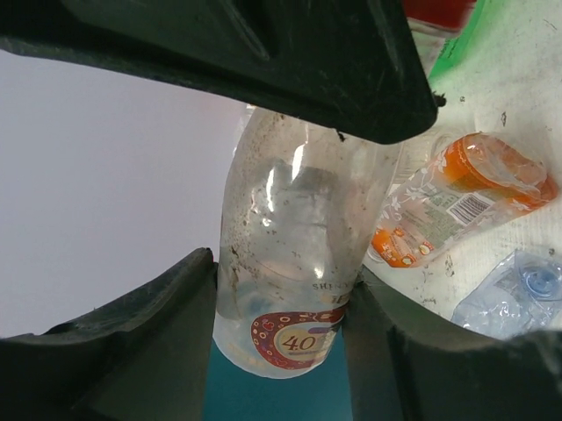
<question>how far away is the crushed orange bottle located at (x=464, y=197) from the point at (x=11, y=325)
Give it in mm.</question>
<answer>688 mm</answer>
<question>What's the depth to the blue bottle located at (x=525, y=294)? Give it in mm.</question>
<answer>281 mm</answer>
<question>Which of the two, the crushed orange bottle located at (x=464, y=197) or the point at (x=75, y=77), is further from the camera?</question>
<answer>the point at (x=75, y=77)</answer>
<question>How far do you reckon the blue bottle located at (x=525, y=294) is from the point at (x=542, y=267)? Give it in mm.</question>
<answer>24 mm</answer>
